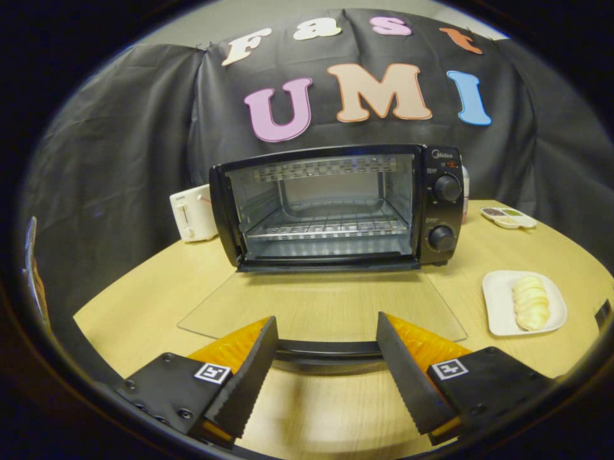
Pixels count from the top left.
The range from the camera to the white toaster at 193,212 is 50.5 cm.
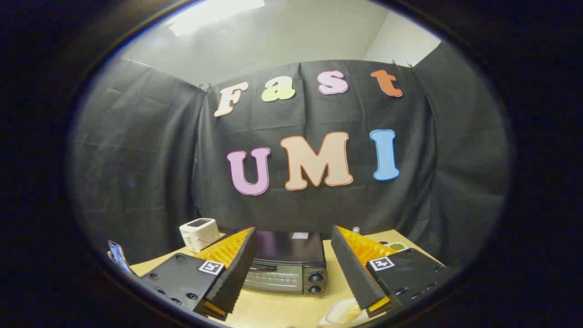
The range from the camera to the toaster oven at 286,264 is 27.3 cm.
